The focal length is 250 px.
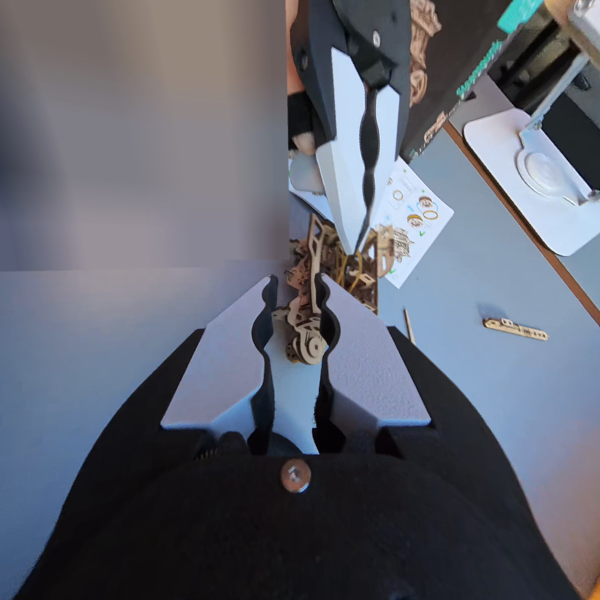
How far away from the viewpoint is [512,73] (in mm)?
1391

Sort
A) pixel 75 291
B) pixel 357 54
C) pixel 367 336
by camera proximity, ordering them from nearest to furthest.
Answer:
1. pixel 367 336
2. pixel 357 54
3. pixel 75 291

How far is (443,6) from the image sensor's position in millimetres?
213

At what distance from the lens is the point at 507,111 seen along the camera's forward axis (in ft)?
1.31

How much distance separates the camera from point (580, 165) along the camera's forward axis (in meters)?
0.94

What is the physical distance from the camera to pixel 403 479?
0.05 meters

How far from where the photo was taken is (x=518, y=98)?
104.7cm

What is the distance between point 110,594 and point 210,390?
0.128 feet

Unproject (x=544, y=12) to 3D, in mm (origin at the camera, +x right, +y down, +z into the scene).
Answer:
(1359, -1600, 1401)

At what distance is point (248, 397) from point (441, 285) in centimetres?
27.0

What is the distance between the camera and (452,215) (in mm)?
310

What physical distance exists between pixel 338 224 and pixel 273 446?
159 millimetres

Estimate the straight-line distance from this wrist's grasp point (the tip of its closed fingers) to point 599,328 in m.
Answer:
0.41

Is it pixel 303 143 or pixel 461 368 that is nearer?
pixel 303 143

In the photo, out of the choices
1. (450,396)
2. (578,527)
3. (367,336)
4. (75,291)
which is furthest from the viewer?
(578,527)

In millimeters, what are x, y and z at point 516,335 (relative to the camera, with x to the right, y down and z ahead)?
(239, 39, 278)

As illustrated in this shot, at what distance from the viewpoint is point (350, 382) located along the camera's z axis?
7.4 centimetres

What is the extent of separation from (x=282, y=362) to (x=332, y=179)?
0.14 m

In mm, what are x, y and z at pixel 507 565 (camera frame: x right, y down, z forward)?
(33, 42, 40)

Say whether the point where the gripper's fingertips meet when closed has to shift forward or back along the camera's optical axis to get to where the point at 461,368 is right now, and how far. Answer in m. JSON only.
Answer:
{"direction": "forward", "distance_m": 0.097}

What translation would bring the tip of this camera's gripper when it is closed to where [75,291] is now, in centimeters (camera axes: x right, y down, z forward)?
(-17.1, 0.7, 4.0)

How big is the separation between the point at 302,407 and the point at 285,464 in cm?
16.4

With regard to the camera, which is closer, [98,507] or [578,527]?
[98,507]

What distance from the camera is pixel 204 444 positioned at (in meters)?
0.06

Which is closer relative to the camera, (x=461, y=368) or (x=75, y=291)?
(x=75, y=291)

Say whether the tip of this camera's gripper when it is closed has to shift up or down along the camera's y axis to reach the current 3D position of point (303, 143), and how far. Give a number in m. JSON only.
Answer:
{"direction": "up", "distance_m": 0.083}

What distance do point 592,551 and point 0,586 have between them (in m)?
0.44
